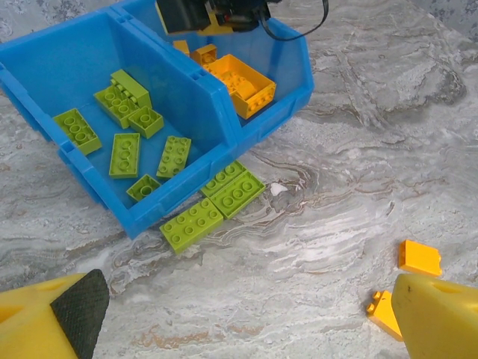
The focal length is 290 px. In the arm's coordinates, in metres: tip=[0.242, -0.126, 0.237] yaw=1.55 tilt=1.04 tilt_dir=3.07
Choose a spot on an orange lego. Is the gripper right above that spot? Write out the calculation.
Orange lego: at (419, 258)
Going straight down, the gripper lands at: (228, 348)
Offset right in the image: about 0.213 m
Offset up in the image: about 0.089 m
Image right, in the arm's axes = (cos(yaw), sin(yaw)) = (cos(1.55), sin(1.55)) = (0.021, 1.000)
Image up, in the arm's axes = (-sin(yaw), cos(yaw)) = (-1.000, 0.021)
Move = offset right * image right + offset up * image up = 0.213 * (0.021, 1.000) + 0.089 * (-1.000, 0.021) = (-0.085, 0.215) m
Goal = tip + move = (0.242, -0.126) + (-0.085, 0.215) = (0.157, 0.089) m
Length of the move = sqrt((-0.085)^2 + 0.215^2) = 0.231 m
Lined up (within 0.02 m)? 0.231 >= 0.02, so no
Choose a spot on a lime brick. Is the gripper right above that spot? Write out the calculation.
Lime brick: at (70, 121)
Going straight down, the gripper lands at: (228, 348)
Offset right in the image: about -0.214 m
Offset up in the image: about 0.251 m
Image right, in the arm's axes = (cos(yaw), sin(yaw)) = (cos(1.55), sin(1.55)) = (0.021, 1.000)
Image up, in the arm's axes = (-sin(yaw), cos(yaw)) = (-1.000, 0.021)
Move = offset right * image right + offset up * image up = -0.214 * (0.021, 1.000) + 0.251 * (-1.000, 0.021) = (-0.255, -0.209) m
Goal = tip + move = (0.242, -0.126) + (-0.255, -0.209) = (-0.013, -0.335) m
Length of the move = sqrt((-0.255)^2 + (-0.209)^2) = 0.330 m
Lined up (within 0.02 m)? 0.330 >= 0.02, so no
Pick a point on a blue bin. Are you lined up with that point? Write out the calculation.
Blue bin: at (54, 67)
Going straight down, the gripper lands at: (228, 348)
Offset right in the image: about -0.225 m
Offset up in the image: about 0.288 m
Image right, in the arm's axes = (cos(yaw), sin(yaw)) = (cos(1.55), sin(1.55)) = (0.021, 1.000)
Image up, in the arm's axes = (-sin(yaw), cos(yaw)) = (-1.000, 0.021)
Move = offset right * image right + offset up * image up = -0.225 * (0.021, 1.000) + 0.288 * (-1.000, 0.021) = (-0.293, -0.219) m
Goal = tip + move = (0.242, -0.126) + (-0.293, -0.219) = (-0.051, -0.345) m
Length of the move = sqrt((-0.293)^2 + (-0.219)^2) = 0.366 m
Lined up (within 0.02 m)? 0.366 >= 0.02, so no
